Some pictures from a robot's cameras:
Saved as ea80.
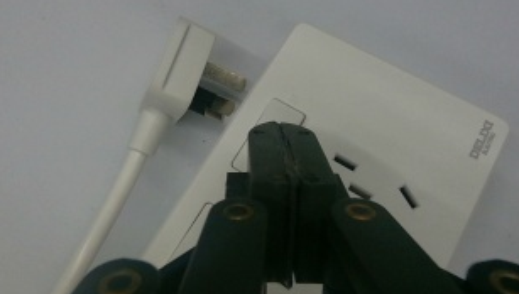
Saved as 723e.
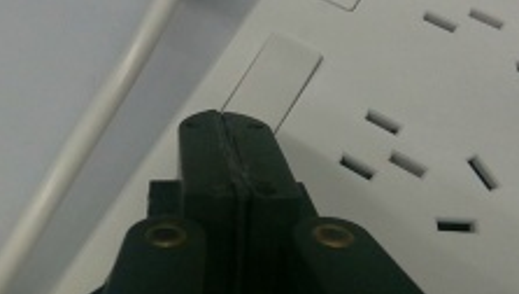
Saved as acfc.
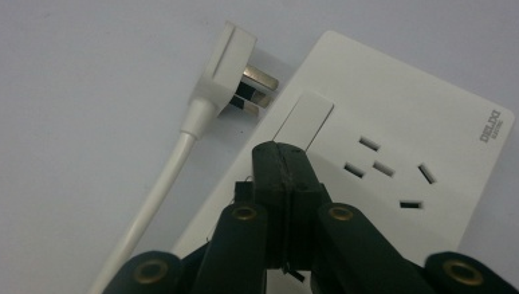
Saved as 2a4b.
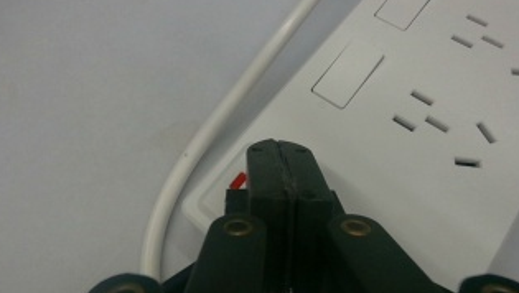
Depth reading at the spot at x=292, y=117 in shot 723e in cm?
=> 12.1 centimeters
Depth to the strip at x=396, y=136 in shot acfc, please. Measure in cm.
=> 11.5 centimeters
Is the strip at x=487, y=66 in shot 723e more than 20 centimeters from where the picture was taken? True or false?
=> False
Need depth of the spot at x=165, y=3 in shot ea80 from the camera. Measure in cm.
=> 17.6 centimeters
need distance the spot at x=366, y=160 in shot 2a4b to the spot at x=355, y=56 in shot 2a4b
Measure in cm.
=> 4.2 centimeters
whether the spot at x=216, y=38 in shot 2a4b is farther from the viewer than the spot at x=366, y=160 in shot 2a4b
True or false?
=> True
